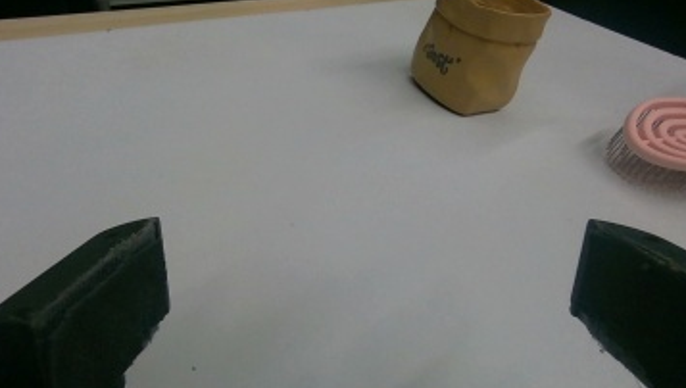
Give the depth of the surface at (x=291, y=214) relative to the camera. (Unit: cm) Just the number.
21.5
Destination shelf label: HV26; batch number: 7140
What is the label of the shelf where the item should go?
The item should go to the shelf labelled HV26.
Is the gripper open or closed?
Open.
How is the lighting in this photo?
Somewhat dim and soft.
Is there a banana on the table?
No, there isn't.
